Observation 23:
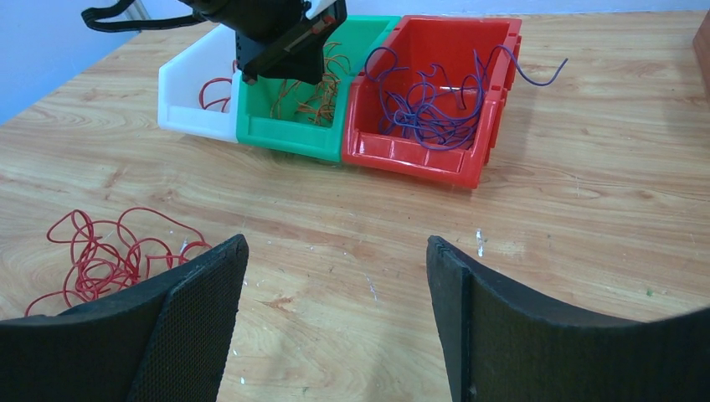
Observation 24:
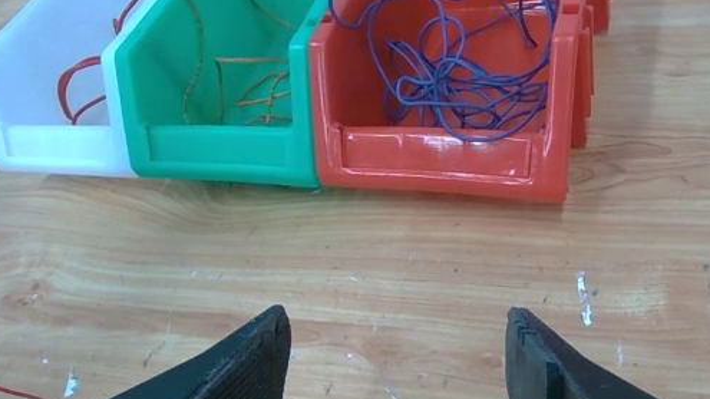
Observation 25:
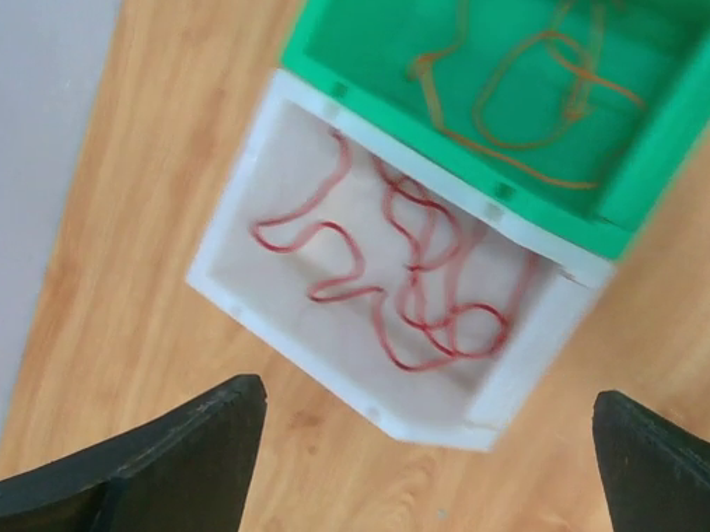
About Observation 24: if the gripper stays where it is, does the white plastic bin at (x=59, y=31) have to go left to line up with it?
no
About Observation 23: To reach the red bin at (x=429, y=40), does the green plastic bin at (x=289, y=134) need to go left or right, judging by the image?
right
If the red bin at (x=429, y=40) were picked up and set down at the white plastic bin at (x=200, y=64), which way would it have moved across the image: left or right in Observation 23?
left
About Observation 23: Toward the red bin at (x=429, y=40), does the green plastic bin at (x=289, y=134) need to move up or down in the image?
up
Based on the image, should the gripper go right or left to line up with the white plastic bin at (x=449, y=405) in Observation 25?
right
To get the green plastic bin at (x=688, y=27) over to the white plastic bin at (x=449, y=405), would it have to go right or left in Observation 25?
left
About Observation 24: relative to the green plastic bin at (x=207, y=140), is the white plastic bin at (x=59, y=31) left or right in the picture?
left
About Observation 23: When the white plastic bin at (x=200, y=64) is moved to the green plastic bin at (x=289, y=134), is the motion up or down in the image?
down
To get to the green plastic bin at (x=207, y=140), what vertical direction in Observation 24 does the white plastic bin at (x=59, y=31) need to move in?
down
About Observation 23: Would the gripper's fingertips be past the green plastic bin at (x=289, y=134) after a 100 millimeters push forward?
no
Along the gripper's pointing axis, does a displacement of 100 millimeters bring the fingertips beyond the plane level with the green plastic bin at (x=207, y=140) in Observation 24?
no
